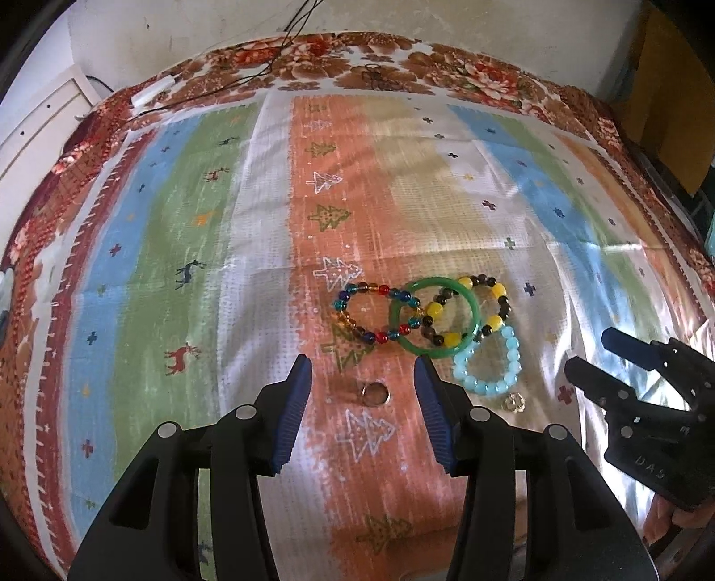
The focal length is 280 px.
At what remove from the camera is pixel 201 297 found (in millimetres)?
211

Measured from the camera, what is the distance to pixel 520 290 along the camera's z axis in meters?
0.243

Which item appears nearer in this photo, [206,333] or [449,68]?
[206,333]

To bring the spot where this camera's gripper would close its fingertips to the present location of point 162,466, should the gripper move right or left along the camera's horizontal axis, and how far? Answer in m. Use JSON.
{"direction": "left", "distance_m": 0.051}

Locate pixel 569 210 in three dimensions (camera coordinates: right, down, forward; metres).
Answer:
(0.325, -0.132, 0.324)

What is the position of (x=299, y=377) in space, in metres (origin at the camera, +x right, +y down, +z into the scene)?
(-0.025, 0.033, 0.104)

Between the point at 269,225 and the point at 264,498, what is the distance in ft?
0.796

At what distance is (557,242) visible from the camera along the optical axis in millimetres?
277

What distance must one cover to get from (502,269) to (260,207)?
26.2 centimetres

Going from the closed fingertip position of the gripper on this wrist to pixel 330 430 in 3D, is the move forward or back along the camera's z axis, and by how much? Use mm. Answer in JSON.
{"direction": "forward", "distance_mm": 44}

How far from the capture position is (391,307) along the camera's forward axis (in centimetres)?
22.8

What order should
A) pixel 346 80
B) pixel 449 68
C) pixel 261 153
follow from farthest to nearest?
pixel 449 68
pixel 346 80
pixel 261 153

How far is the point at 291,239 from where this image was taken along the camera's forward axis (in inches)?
9.98

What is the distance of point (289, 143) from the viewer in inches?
13.12

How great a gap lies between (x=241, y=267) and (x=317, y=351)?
106mm

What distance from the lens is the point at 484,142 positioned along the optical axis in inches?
15.24

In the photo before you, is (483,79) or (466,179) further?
(483,79)

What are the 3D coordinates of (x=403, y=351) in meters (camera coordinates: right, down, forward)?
(0.032, 0.044, 0.210)

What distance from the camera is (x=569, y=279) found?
0.827ft

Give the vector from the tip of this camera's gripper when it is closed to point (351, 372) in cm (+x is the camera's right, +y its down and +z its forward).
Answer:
(-0.7, 2.3, 6.7)

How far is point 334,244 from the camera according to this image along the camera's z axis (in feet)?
0.835

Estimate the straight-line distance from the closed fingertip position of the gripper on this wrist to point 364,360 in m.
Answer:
0.075

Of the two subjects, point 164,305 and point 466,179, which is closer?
point 164,305

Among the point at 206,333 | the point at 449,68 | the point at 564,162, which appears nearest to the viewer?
the point at 206,333

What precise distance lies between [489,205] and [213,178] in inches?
13.69

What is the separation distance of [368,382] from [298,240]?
146 mm

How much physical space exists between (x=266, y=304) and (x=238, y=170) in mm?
204
